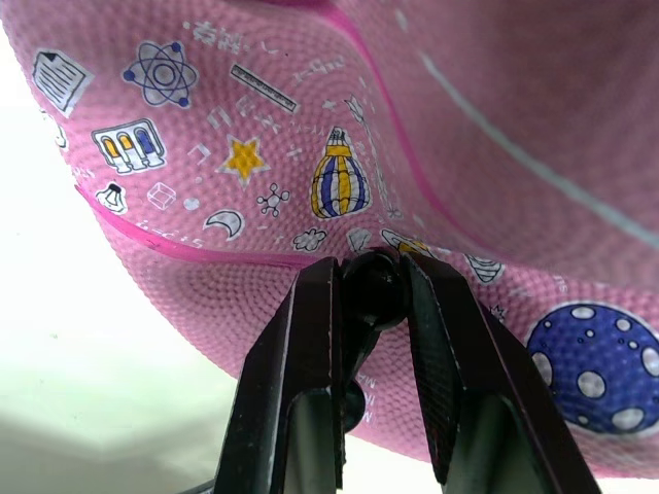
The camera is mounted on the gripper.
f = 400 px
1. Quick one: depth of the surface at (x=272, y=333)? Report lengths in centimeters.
7 cm
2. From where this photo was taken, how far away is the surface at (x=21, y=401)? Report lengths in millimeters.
133 mm
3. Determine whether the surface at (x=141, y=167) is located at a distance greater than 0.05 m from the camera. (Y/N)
Y
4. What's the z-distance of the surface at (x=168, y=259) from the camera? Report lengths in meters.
0.09 m
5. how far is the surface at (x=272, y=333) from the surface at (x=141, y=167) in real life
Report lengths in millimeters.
42 mm
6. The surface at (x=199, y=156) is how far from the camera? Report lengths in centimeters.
8 cm
